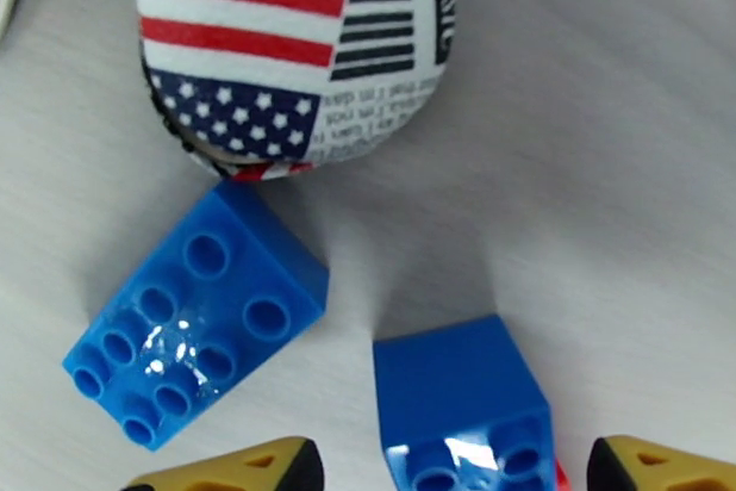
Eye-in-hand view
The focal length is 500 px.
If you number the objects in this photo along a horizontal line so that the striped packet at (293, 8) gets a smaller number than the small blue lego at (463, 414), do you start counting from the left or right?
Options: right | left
left
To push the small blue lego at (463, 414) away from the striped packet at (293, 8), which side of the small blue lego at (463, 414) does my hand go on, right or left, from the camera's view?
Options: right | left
left
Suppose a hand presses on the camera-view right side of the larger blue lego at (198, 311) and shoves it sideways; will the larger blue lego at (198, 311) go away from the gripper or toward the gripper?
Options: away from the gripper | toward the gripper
away from the gripper
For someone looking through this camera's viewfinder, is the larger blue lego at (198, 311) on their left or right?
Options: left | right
left
